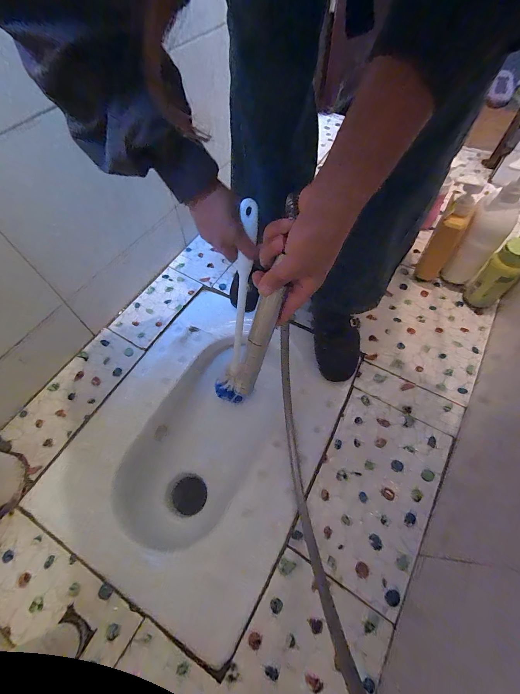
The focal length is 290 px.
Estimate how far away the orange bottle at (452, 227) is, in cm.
62.0
